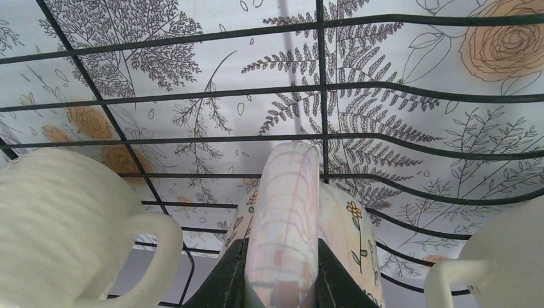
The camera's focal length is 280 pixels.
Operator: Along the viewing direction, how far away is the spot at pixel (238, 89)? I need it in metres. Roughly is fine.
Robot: 0.15
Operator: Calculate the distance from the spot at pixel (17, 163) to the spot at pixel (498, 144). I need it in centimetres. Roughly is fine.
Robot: 27
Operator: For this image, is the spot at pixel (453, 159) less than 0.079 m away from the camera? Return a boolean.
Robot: false
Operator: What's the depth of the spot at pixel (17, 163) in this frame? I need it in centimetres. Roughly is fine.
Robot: 16
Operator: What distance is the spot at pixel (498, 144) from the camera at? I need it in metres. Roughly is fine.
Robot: 0.15
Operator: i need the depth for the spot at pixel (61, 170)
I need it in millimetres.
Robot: 160
